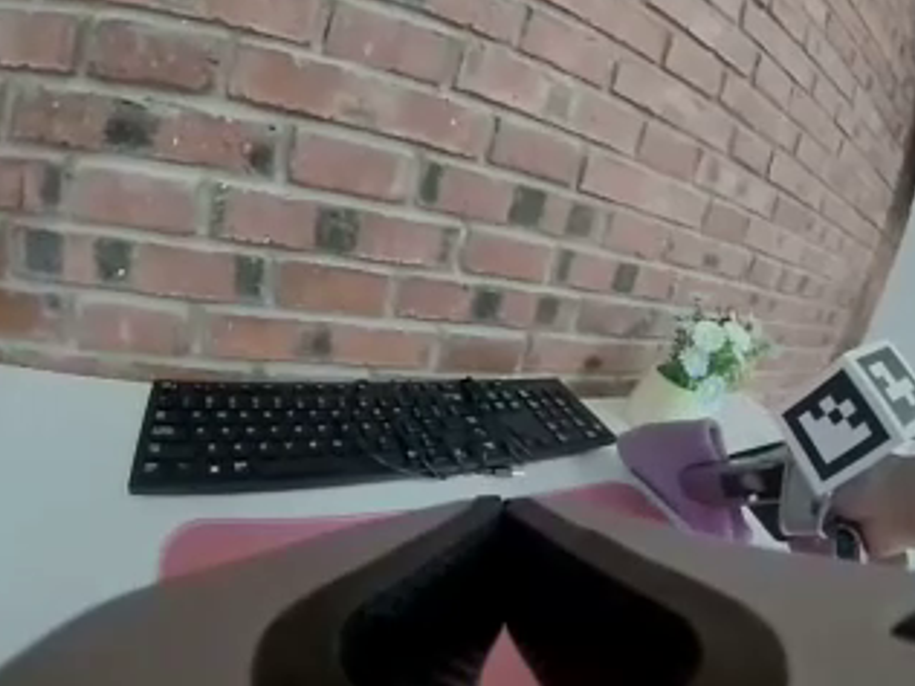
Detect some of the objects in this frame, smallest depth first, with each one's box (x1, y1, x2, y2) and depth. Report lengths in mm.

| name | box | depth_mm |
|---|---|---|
| pink desk mat | [159, 480, 675, 582] | 210 |
| black keyboard | [130, 379, 614, 495] | 275 |
| potted white flower plant | [628, 304, 767, 425] | 456 |

